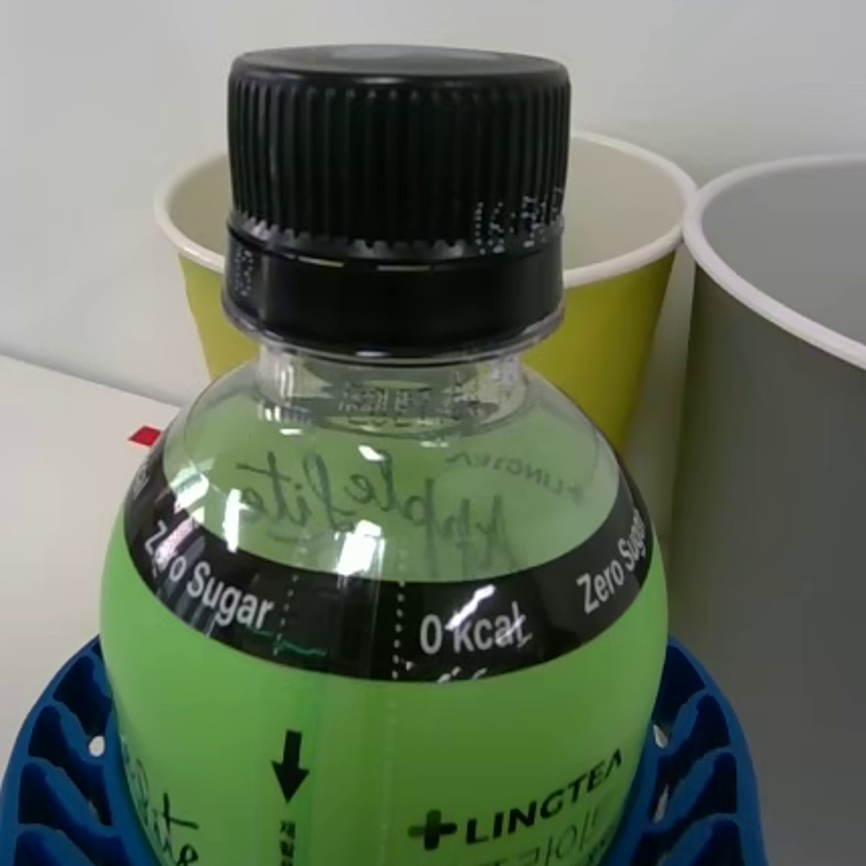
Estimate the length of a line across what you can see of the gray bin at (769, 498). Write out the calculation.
Actual size ≈ 25.6 cm
Edge pixels: (767, 164), (767, 844)
Size in pixels = 844 − 164 = 680 px
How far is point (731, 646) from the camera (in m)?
0.27
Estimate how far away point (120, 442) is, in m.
0.57
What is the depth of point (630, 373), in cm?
28.9
